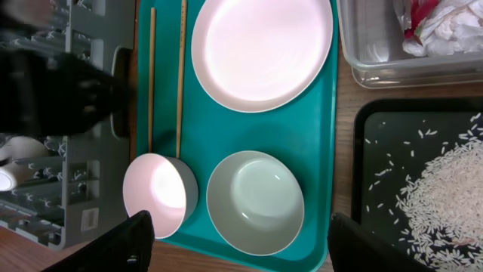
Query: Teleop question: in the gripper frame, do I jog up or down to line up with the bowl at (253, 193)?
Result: Down
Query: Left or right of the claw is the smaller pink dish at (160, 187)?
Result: Left
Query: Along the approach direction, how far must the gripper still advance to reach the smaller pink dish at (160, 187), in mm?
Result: 242mm
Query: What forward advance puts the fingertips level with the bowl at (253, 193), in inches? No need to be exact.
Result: 7in
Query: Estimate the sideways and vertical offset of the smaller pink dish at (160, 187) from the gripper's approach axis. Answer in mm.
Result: Left by 125mm, down by 163mm
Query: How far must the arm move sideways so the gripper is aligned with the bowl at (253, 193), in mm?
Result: Right by 18mm
